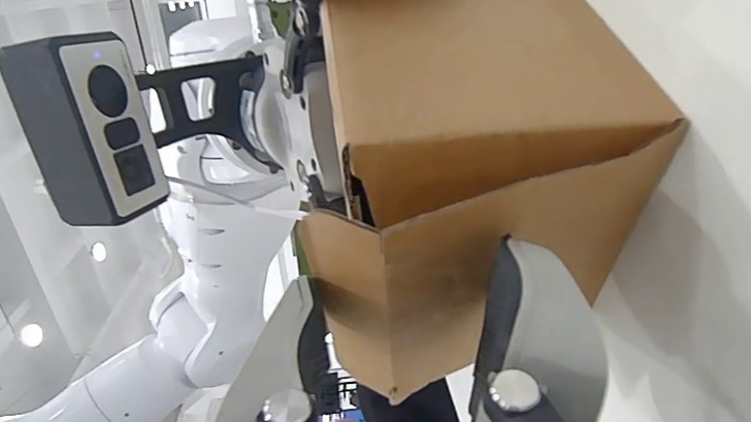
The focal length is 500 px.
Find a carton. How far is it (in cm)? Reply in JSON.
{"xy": [489, 111], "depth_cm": 10.8}
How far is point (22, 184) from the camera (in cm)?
437.0
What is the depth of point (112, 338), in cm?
541.6
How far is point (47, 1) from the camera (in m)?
4.61
